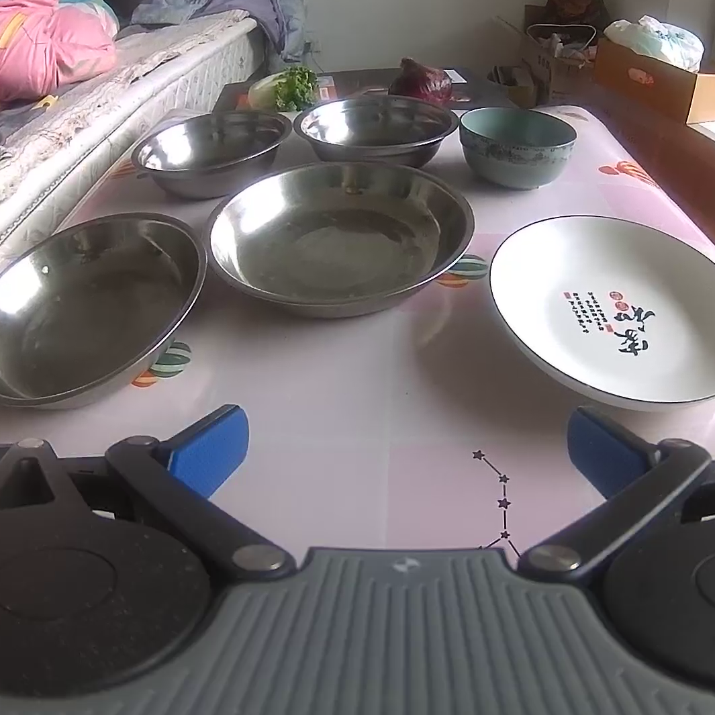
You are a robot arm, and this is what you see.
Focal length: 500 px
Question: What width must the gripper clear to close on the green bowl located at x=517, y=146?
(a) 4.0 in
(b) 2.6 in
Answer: a

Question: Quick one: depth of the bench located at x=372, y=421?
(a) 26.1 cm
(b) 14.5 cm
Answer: a

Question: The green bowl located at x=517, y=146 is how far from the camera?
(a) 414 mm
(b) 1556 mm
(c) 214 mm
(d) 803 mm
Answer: a

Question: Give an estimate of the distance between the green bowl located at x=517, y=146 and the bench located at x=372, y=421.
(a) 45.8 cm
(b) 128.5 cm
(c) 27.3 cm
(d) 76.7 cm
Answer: c

